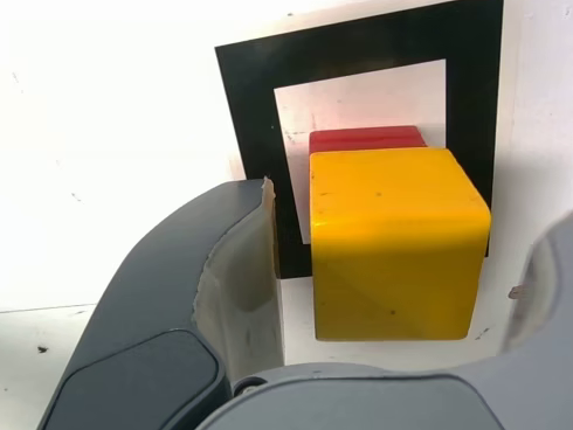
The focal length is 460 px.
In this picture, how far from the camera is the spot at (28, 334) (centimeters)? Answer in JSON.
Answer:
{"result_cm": 24.3}
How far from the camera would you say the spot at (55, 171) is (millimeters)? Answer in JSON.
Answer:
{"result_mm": 191}
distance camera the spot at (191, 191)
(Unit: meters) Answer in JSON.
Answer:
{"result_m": 0.193}
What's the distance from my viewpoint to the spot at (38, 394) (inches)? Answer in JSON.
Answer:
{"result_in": 10.6}
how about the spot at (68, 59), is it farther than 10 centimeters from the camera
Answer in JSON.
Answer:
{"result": true}
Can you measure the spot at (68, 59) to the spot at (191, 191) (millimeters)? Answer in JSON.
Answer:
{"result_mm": 68}
